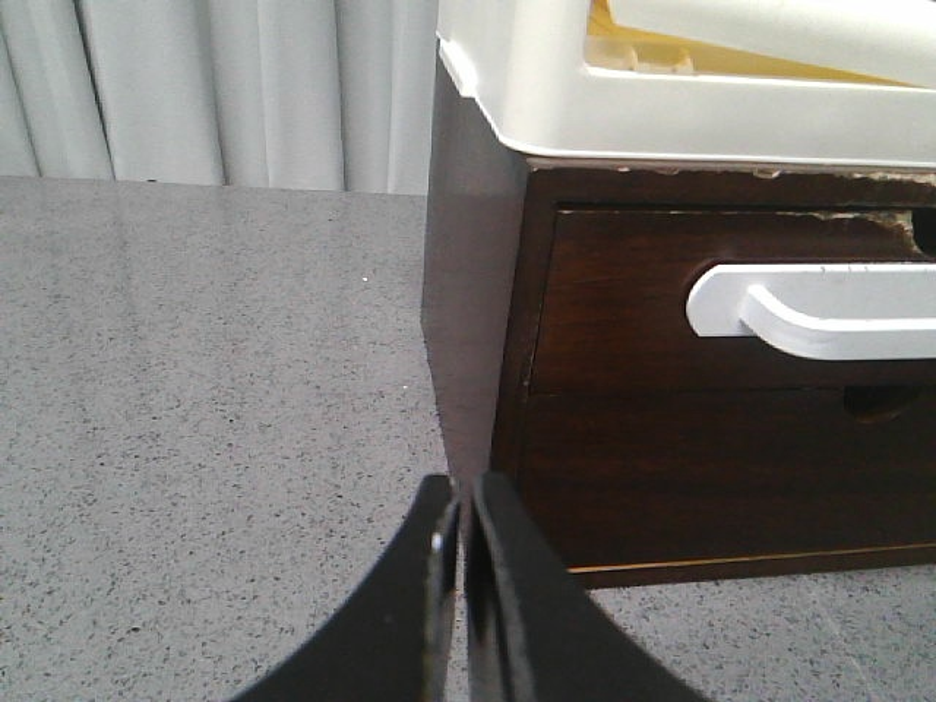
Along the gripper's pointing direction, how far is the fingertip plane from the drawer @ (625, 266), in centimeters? The drawer @ (625, 266): 15.2 cm.
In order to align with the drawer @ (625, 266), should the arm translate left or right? Right, as far as I can tell.
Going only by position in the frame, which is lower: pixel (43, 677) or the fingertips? Pixel (43, 677) is lower in the frame.
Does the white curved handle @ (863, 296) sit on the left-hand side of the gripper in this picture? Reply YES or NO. NO
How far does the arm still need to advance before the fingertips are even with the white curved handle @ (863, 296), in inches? Still 6.3 in.
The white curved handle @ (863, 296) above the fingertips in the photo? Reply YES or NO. YES.
